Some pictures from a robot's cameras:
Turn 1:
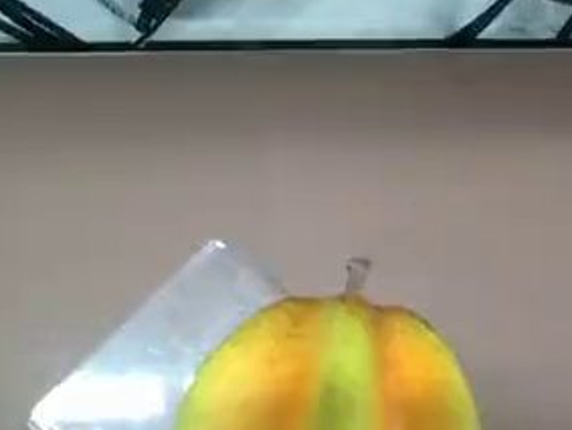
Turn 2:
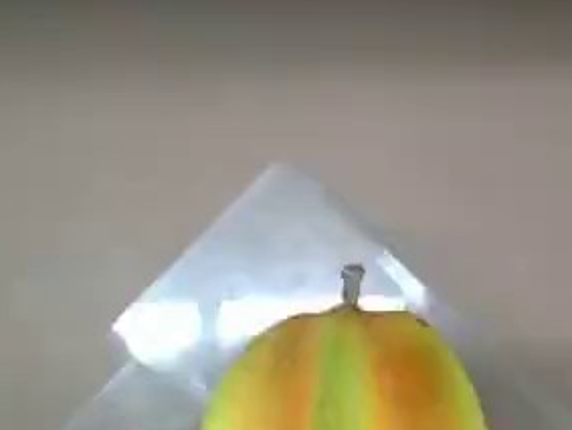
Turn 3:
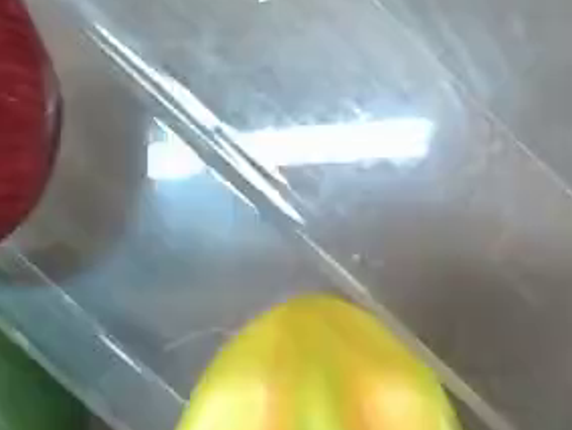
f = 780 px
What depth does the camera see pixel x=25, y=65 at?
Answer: 17.5 cm
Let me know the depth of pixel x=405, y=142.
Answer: 29.5 cm
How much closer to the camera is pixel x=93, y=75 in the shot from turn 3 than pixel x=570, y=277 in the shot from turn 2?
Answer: 6.7 cm
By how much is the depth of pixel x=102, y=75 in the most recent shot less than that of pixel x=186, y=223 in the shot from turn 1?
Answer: 7.3 cm
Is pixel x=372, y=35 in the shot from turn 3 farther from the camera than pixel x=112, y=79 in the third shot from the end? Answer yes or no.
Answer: no
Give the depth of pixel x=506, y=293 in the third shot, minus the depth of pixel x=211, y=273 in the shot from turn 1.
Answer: 5.8 cm
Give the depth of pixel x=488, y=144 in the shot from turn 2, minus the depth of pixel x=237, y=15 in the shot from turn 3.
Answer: 8.8 cm
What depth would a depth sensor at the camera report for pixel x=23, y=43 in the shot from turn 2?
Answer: 42.0 cm
